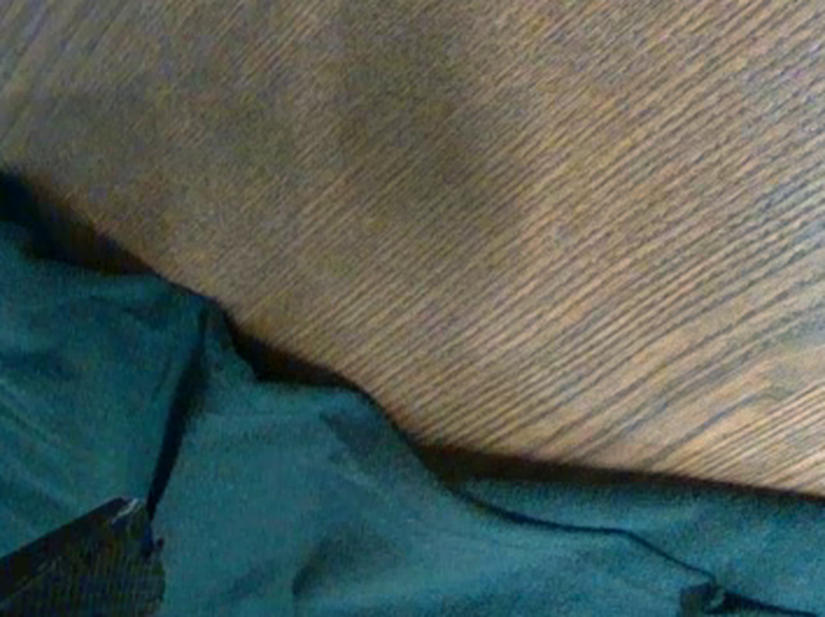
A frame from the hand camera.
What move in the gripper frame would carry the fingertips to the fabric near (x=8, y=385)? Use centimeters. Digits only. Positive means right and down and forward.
-15.2, 5.6, 11.7
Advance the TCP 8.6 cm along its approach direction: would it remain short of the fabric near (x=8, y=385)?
Yes.
